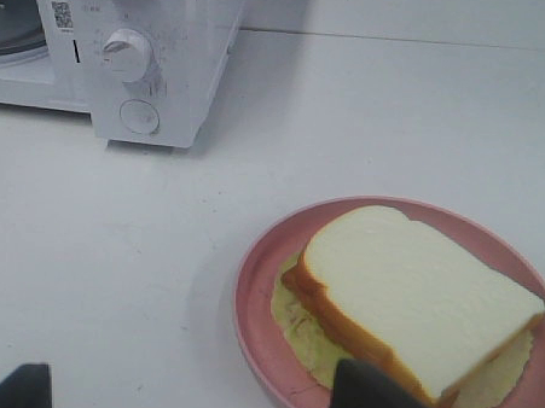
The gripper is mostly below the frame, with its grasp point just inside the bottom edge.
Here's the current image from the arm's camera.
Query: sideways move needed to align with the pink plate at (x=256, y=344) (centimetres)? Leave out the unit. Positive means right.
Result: 5.0
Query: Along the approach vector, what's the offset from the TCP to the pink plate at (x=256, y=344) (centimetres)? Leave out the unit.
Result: 25.6
